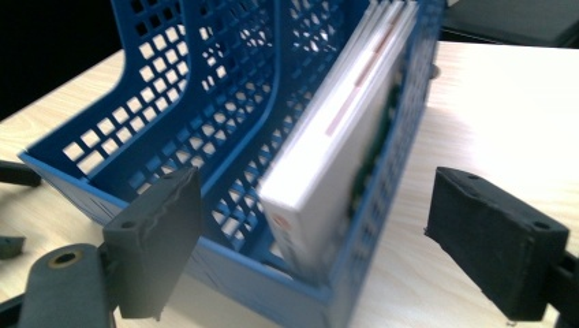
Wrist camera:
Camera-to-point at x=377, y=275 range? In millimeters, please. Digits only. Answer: 206
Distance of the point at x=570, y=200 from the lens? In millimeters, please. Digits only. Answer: 223
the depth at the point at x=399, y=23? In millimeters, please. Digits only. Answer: 151
